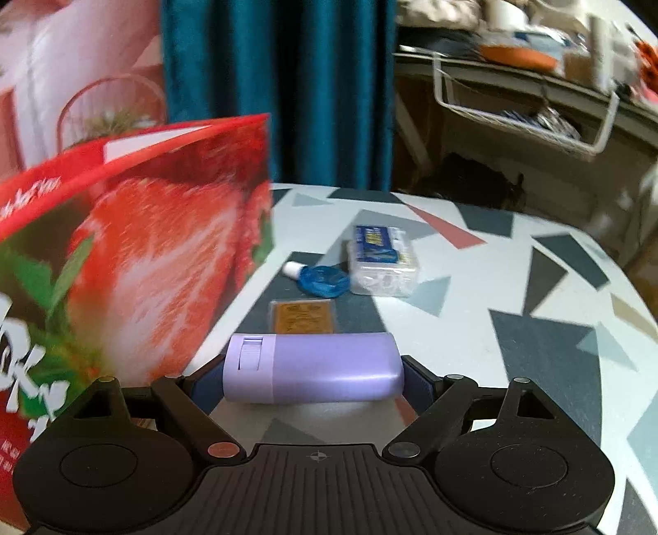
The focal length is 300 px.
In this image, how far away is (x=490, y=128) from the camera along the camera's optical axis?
83.1 centimetres

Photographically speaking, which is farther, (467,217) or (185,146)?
(467,217)

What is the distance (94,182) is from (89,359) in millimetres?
73

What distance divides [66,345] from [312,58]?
1.703ft

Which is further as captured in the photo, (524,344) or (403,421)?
(524,344)

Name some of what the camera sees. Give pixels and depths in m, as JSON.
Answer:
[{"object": "lilac case", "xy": [312, 368], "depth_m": 0.119}]

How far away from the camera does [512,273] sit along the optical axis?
267 mm

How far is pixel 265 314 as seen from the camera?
22.5 cm

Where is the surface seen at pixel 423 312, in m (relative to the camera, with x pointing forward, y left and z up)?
(0.225, -0.084, -0.019)

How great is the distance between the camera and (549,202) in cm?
79.2

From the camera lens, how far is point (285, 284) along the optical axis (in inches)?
10.04

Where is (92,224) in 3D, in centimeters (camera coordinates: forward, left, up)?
(9.7, 8.7, 2.5)

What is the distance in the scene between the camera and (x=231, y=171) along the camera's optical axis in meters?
0.196

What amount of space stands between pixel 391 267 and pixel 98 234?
7.66 inches

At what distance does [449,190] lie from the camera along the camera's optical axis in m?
0.793

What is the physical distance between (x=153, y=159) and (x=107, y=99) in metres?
1.011

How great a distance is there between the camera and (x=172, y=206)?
0.145 metres

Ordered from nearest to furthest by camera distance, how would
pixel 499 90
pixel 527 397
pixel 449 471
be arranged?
pixel 449 471 < pixel 527 397 < pixel 499 90
